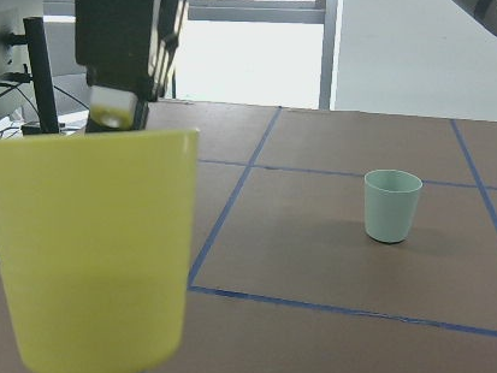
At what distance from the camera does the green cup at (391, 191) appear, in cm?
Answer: About 74.2 cm.
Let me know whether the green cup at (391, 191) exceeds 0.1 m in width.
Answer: Nope.
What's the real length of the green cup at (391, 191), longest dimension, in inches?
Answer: About 4.1 in.
